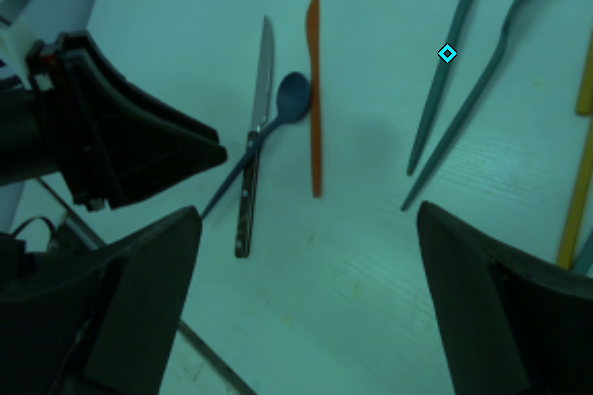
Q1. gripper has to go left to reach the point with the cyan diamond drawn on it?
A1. No

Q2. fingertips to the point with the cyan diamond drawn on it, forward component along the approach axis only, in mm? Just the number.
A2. 147

